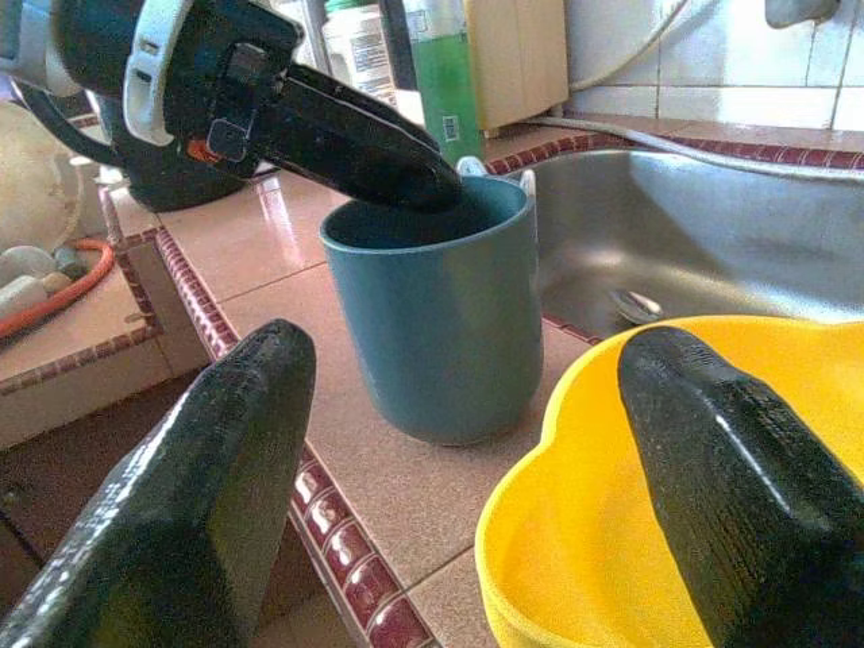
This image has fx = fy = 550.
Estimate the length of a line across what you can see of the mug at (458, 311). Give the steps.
True size ≈ 7.0 cm
Edge pixels: (351, 335), (537, 295)
Apparent size = √((537 - 351)² + (335 - 295)²) = 190 px
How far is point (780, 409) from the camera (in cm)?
6.7
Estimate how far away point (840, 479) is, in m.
0.06
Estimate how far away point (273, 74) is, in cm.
18.6
